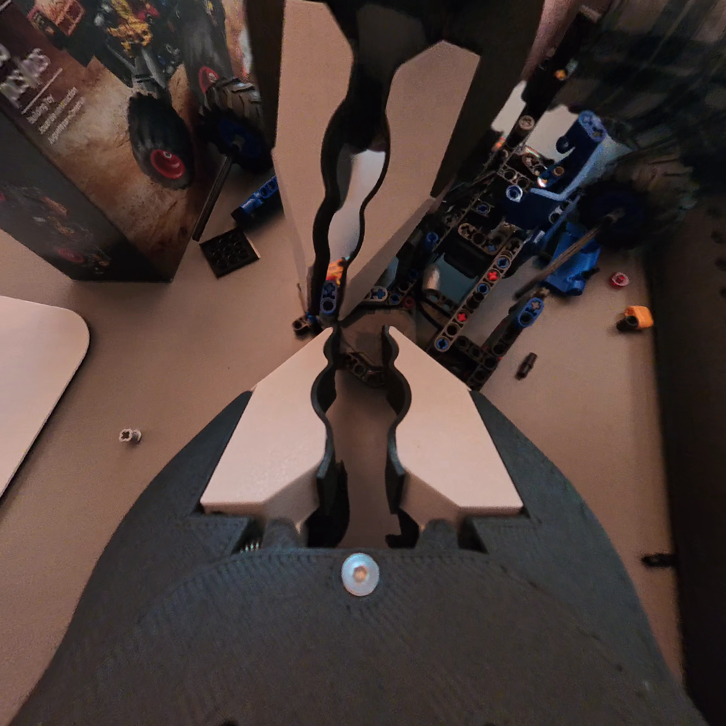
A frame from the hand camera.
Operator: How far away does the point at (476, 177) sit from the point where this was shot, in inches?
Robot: 5.5 inches
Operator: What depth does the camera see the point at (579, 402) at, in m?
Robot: 0.176 metres
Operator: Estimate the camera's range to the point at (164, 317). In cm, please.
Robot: 20.0 centimetres
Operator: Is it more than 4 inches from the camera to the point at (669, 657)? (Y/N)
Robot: Y
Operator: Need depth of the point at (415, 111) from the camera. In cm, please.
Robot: 10.2 centimetres
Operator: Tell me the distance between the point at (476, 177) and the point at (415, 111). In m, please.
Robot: 0.050 metres
